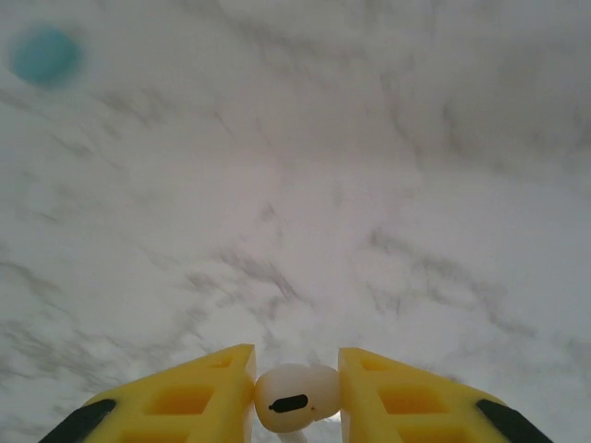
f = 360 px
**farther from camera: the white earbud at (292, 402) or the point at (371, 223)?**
The point at (371, 223).

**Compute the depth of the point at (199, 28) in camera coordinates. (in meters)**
0.310 meters.

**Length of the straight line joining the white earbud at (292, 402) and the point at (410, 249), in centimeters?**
19.7 centimeters.

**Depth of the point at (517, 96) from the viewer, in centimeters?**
24.9 centimeters.

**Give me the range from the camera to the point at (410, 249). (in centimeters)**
26.0 centimeters.

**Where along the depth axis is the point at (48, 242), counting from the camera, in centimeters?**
33.3 centimeters.

